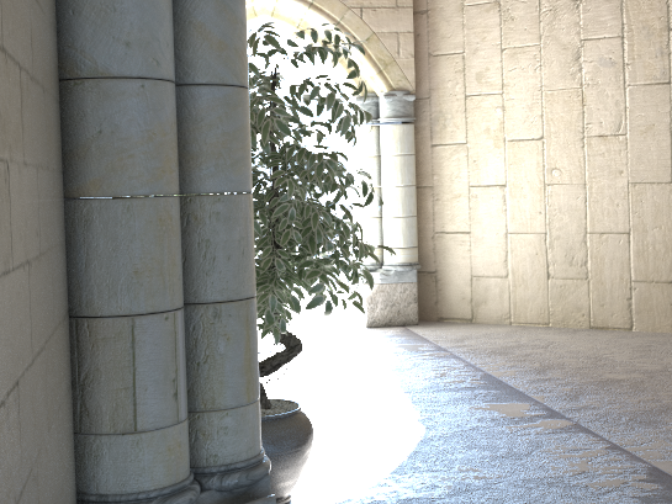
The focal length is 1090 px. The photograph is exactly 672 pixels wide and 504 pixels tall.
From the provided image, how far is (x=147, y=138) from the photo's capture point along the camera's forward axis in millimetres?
2150

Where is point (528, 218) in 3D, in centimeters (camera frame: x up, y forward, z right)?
(24, 793, 140)

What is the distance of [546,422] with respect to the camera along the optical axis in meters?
4.80

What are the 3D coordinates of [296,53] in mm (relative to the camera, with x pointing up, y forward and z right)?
(653, 3580, -129)

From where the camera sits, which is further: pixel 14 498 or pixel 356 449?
pixel 356 449

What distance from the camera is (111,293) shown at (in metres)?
2.14

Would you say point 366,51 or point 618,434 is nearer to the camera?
point 618,434

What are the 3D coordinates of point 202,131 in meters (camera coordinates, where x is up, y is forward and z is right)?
(0.26, 2.31, -0.28)

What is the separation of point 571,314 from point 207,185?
19.1ft

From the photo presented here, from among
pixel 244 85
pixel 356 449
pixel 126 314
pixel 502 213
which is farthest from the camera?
pixel 502 213

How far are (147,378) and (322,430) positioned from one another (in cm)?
270

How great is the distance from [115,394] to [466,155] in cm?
629

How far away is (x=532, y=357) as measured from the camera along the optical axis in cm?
654

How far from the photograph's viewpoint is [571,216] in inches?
305

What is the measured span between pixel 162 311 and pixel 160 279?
0.21 feet

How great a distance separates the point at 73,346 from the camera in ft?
7.10

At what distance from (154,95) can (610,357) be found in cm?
481

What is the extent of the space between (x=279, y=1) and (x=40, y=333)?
668 cm

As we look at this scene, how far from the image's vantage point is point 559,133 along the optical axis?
7.75 meters

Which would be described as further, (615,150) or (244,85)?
(615,150)

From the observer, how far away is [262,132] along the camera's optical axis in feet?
11.2

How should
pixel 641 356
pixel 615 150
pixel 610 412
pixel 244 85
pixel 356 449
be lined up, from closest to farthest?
pixel 244 85
pixel 356 449
pixel 610 412
pixel 641 356
pixel 615 150

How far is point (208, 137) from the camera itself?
232cm
